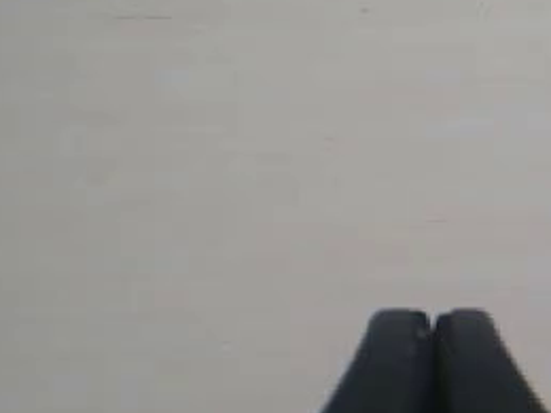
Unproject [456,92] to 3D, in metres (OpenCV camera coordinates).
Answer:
(0.085, -0.054, 0.487)

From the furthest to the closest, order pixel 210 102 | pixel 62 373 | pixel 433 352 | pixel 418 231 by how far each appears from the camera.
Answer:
pixel 210 102
pixel 418 231
pixel 62 373
pixel 433 352

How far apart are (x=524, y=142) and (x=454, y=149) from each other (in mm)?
32

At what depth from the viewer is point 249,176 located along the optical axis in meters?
0.44

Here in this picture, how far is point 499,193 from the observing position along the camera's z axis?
0.42 meters

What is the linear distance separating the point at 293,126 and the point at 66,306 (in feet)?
0.44

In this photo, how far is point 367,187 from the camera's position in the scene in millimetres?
433

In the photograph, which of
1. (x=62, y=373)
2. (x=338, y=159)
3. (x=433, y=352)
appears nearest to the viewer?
(x=433, y=352)

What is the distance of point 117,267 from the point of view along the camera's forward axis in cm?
40.3

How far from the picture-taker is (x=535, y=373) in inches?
13.79

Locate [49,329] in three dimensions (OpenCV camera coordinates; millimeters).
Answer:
(-76, 41, 381)

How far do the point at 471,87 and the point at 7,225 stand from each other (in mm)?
213

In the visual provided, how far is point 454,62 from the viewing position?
1.666 feet

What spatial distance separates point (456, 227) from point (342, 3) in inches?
7.74

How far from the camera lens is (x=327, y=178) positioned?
17.26 inches

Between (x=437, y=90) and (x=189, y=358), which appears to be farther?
(x=437, y=90)

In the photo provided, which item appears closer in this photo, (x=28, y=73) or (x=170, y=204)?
(x=170, y=204)

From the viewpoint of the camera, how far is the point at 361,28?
1.765 feet

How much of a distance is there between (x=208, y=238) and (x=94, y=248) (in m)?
0.04

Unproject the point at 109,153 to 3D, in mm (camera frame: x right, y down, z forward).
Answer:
(-70, -23, 460)

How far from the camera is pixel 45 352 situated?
372 millimetres

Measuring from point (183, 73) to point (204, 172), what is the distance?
0.08m

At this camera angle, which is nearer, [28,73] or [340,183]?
[340,183]
